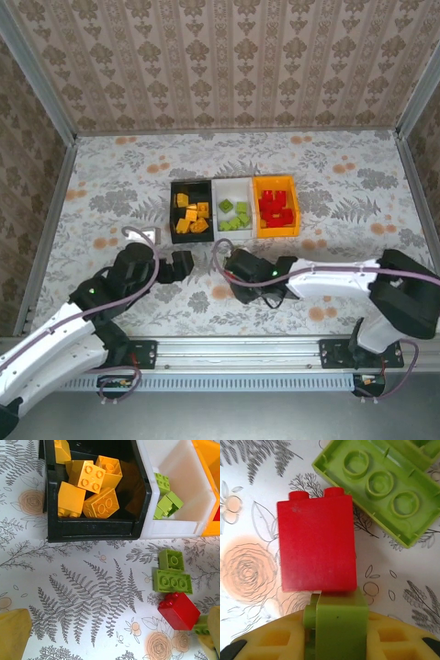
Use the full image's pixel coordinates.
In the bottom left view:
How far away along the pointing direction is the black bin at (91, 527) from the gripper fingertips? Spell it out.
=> thirteen centimetres
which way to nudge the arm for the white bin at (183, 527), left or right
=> right
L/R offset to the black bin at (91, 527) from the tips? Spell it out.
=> left: three centimetres
